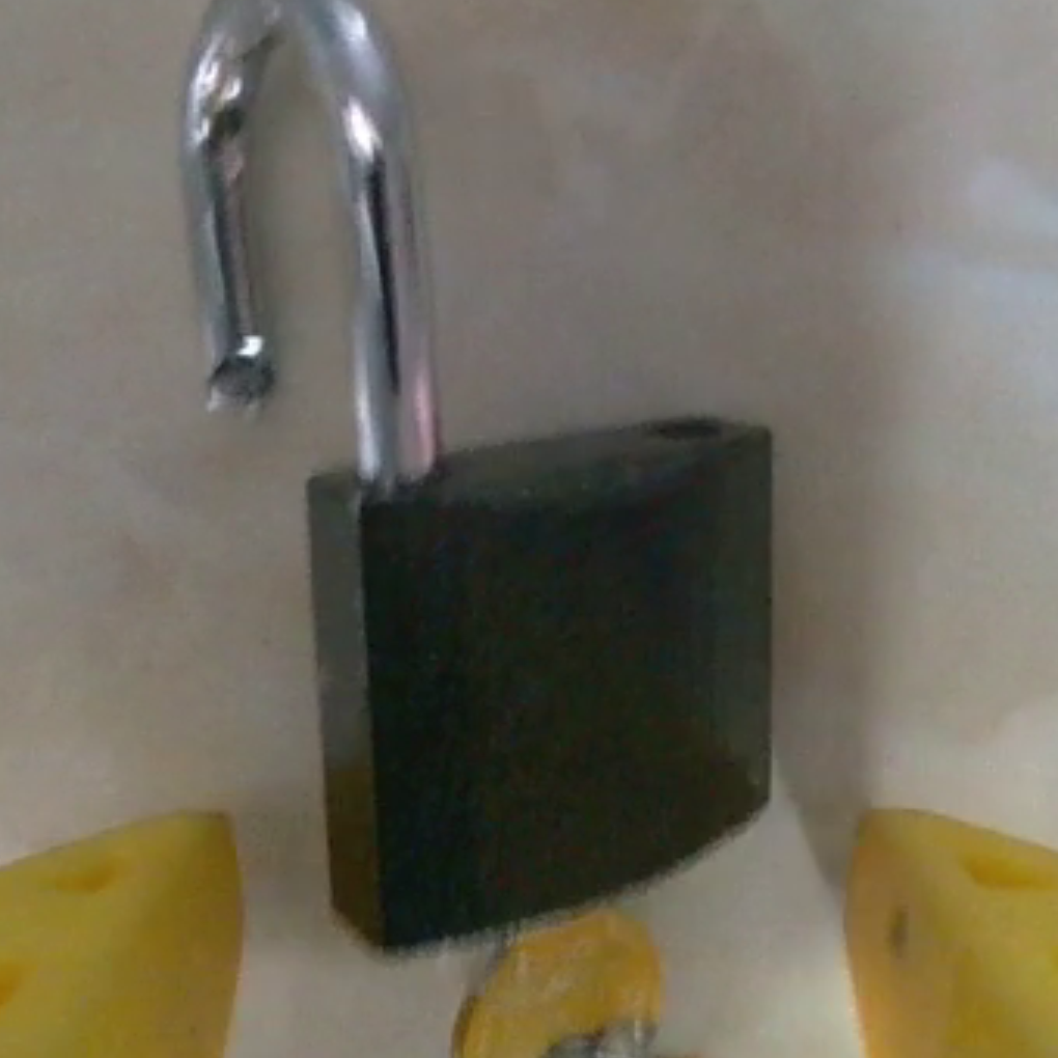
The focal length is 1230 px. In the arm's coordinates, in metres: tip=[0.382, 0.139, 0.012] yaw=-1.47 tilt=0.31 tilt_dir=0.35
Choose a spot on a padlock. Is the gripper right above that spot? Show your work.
Padlock: at (543, 714)
Where the gripper would land: (544, 874)
Gap right in the image ≈ 0.001 m
Gap up in the image ≈ 0.019 m
Image right, in the arm's axes = (cos(yaw), sin(yaw)) = (cos(-1.47), sin(-1.47)) = (0.101, -0.995)
Image up, in the arm's axes = (-sin(yaw), cos(yaw)) = (0.995, 0.101)
Move = gap right × image right + gap up × image up = 0.001 × (0.101, -0.995) + 0.019 × (0.995, 0.101) = (0.019, 0.001) m
Target = tip + move = (0.382, 0.139) + (0.019, 0.001) = (0.401, 0.140) m
Length of the move = √(0.019² + 0.001²) = 0.019 m
Lined up (within 0.02 m)? 0.019 < 0.02, so yes
